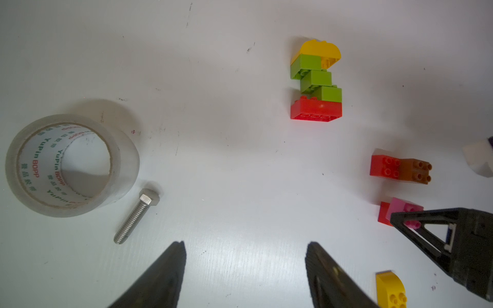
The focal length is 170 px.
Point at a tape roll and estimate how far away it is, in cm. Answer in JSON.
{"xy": [57, 137], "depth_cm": 18.7}
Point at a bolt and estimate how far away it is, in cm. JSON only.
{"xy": [149, 197], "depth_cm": 20.3}
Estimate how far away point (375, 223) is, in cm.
27.8
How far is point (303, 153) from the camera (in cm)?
26.2
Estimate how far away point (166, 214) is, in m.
0.223
